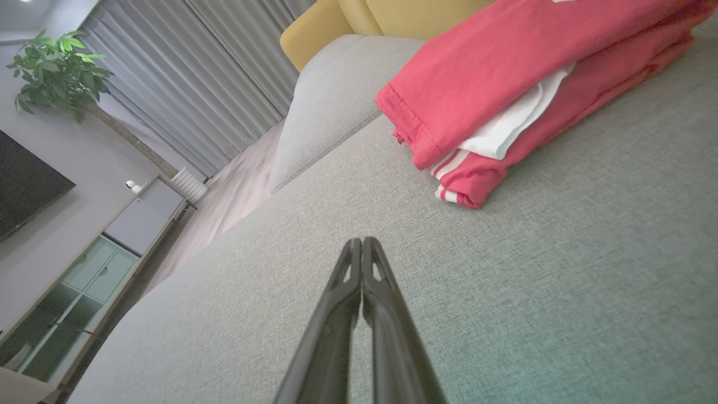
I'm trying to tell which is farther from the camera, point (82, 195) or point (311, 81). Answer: Point (82, 195).
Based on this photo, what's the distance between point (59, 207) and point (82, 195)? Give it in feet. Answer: 0.8 feet.
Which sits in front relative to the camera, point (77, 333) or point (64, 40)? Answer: Point (77, 333).
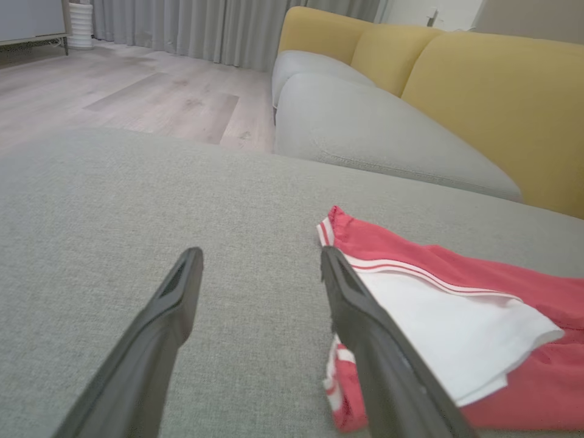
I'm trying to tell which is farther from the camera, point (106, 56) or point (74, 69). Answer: Point (106, 56).
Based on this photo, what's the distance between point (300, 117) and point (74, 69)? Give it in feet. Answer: 6.8 feet.
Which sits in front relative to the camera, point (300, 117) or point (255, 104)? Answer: Point (300, 117).
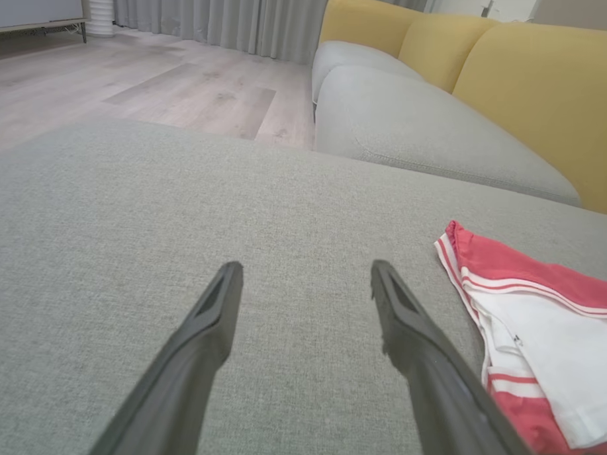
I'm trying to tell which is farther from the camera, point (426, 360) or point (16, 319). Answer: Point (16, 319).
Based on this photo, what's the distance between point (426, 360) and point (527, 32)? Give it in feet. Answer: 4.9 feet.
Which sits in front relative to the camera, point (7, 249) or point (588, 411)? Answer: Point (588, 411).
